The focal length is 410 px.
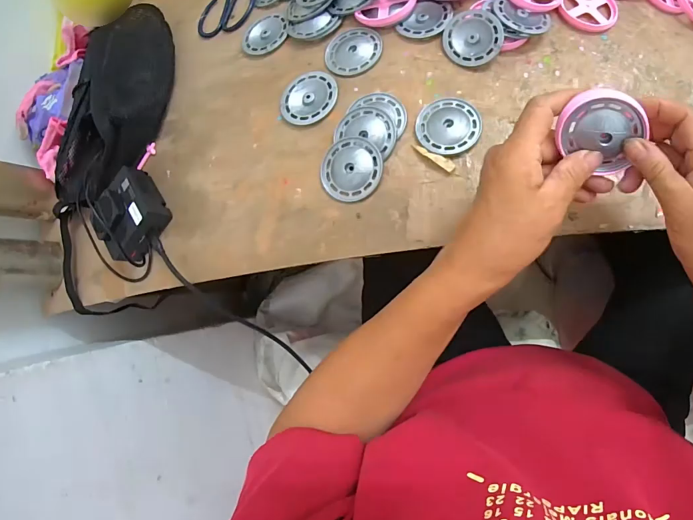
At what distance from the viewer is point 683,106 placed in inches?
6.99

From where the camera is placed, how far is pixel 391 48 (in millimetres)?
367

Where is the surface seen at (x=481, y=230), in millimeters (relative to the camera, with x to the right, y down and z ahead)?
(81, -18, 238)

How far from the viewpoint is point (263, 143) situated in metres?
0.397

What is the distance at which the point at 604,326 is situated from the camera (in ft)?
1.612

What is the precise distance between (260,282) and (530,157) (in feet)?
3.136

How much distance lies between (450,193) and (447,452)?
0.211 metres

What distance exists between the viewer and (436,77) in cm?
35.2

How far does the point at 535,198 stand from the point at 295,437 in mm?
233

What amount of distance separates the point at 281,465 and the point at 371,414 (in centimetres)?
7.7

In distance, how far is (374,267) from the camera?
1.669ft

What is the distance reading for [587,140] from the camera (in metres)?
0.228

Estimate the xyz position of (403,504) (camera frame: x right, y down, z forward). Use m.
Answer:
(0.024, 0.134, 0.196)

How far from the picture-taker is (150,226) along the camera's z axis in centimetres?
40.5

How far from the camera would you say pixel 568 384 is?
321 millimetres

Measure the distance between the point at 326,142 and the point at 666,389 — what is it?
542 mm

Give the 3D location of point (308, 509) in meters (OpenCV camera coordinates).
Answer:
(-0.030, 0.134, 0.198)
